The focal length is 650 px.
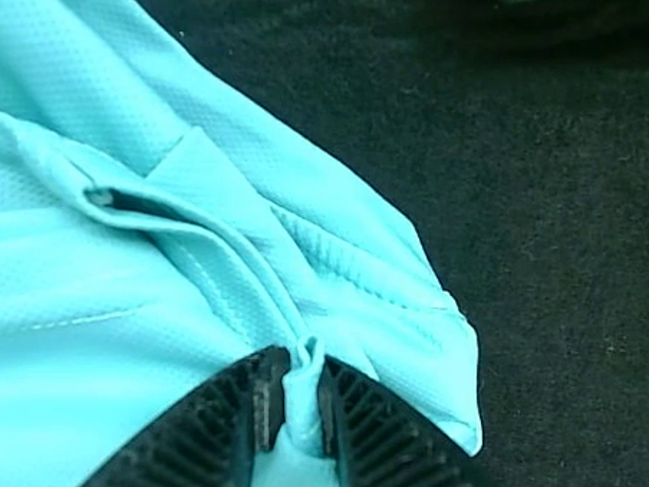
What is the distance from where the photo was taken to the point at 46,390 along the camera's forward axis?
0.132 metres

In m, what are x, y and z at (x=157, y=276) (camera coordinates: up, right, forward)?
(-0.007, -0.035, 0.137)

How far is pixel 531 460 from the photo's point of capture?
188 millimetres

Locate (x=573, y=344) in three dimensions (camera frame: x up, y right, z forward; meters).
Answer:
(-0.027, 0.068, 0.178)

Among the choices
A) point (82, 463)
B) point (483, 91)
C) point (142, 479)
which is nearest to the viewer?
point (142, 479)

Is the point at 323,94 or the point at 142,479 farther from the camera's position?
the point at 323,94

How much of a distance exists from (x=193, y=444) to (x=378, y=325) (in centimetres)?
5.6

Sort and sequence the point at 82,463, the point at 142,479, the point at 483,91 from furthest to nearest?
the point at 483,91 → the point at 82,463 → the point at 142,479

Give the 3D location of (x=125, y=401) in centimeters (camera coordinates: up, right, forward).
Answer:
(-3.2, -4.0, 13.1)

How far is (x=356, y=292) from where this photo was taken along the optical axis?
0.146 meters

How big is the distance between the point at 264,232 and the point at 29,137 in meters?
0.053

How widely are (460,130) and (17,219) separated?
0.103 m

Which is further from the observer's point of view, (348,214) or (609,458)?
(609,458)

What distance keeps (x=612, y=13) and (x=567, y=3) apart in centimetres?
1.1

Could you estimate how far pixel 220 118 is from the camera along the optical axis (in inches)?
5.63

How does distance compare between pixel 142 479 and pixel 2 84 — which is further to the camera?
pixel 2 84

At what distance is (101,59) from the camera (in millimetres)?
136

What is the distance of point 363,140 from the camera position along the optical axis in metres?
0.164

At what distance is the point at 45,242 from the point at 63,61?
3.7 cm

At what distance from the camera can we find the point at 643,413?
0.183m

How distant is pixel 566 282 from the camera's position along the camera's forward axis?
0.173m

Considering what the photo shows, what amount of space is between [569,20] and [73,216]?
121 millimetres

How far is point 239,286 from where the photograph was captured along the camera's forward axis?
0.455ft
